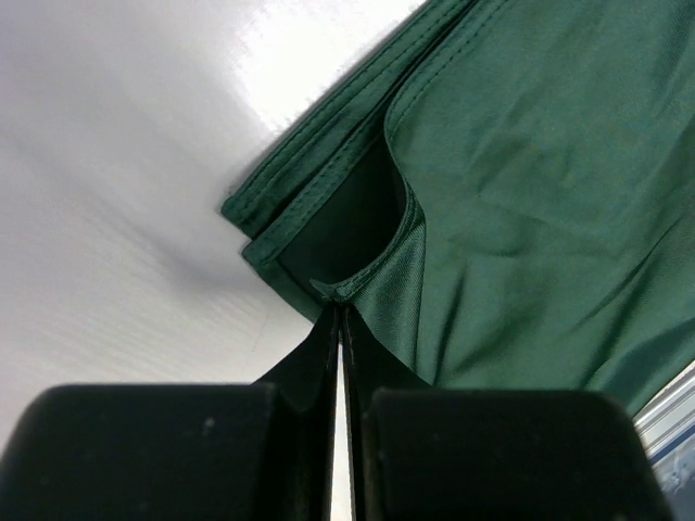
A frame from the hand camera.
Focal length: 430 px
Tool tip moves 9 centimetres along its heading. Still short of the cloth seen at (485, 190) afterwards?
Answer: nope
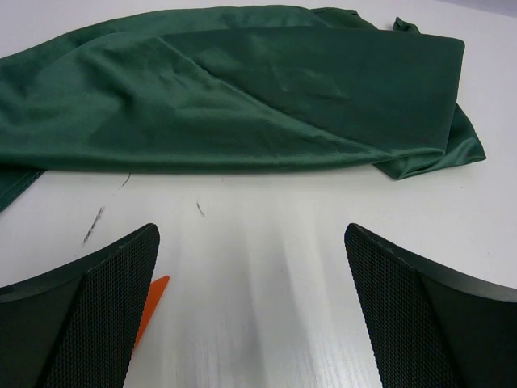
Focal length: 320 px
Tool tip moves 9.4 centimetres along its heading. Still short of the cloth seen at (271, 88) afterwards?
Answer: yep
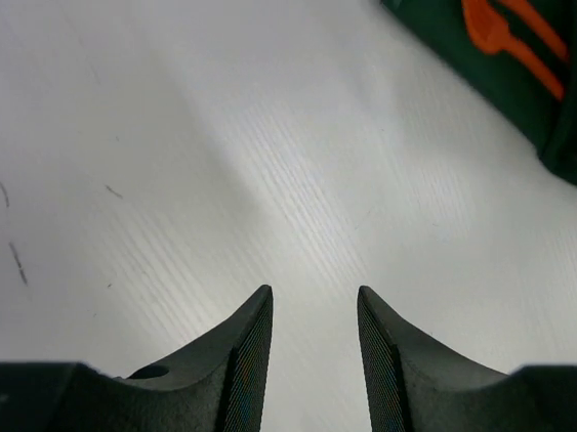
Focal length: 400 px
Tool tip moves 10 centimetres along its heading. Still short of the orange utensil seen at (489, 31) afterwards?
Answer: yep
